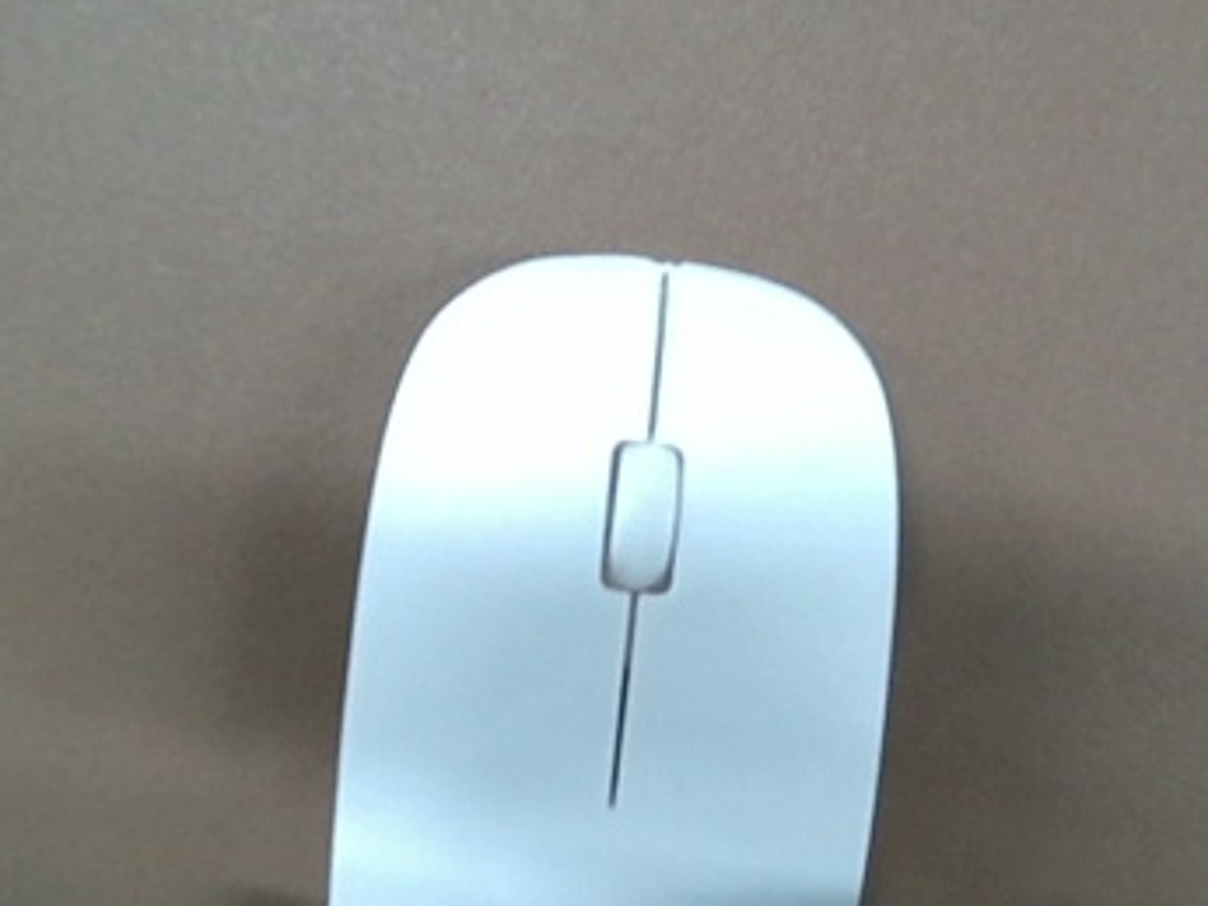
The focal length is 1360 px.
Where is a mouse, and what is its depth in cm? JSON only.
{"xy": [632, 571], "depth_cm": 14.6}
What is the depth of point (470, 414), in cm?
14.6
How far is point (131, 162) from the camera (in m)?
0.15
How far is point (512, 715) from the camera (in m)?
0.15
